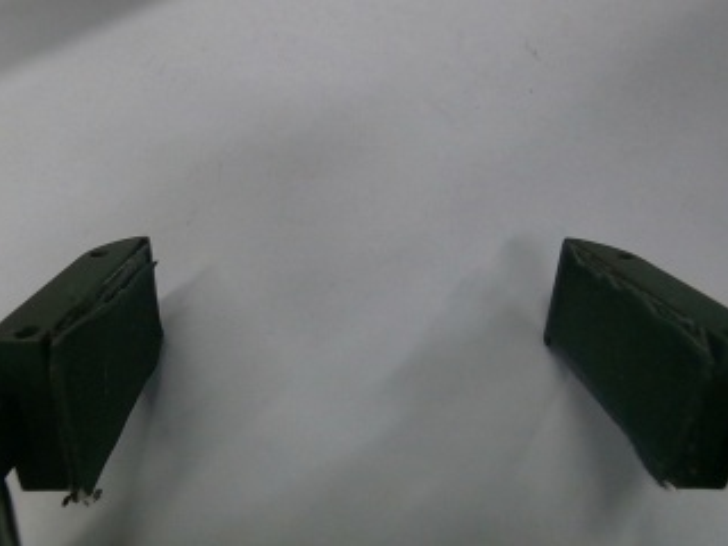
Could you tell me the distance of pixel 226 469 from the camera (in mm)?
90

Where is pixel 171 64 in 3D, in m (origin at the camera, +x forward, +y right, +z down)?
(0.133, -0.054, -0.058)

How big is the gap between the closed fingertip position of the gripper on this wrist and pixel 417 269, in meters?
0.02

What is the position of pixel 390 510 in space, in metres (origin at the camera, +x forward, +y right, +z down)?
(0.090, 0.005, 0.043)

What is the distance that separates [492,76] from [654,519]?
112mm

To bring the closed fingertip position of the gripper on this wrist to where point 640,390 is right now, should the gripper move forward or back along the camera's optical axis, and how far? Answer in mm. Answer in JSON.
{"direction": "back", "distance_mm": 33}

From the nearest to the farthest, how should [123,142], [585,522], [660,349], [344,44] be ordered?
[660,349]
[585,522]
[123,142]
[344,44]

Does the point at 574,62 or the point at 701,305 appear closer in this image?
the point at 701,305

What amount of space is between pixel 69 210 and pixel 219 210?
35 millimetres

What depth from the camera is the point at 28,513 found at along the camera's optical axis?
0.271 feet

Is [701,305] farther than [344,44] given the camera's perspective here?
No

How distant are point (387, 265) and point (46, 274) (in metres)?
0.07

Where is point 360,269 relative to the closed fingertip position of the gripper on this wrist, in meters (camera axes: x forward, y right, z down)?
(0.003, 0.003, 0.004)

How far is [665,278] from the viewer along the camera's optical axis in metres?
0.08

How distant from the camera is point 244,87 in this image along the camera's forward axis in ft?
0.43

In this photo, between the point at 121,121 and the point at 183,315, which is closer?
the point at 183,315

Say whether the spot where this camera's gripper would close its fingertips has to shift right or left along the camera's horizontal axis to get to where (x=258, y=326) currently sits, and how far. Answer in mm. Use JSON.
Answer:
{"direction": "left", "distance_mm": 18}

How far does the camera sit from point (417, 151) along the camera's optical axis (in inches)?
5.00

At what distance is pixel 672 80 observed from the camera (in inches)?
5.76

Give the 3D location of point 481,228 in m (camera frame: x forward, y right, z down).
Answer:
(0.118, 0.027, -0.010)

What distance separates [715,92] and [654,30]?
27 millimetres

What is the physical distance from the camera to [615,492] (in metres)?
0.10

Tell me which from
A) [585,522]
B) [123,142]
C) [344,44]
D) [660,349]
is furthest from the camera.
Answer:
[344,44]

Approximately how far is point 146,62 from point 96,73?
14mm

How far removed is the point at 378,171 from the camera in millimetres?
123

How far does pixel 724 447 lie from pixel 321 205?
0.09 metres

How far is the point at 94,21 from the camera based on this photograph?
0.14 meters
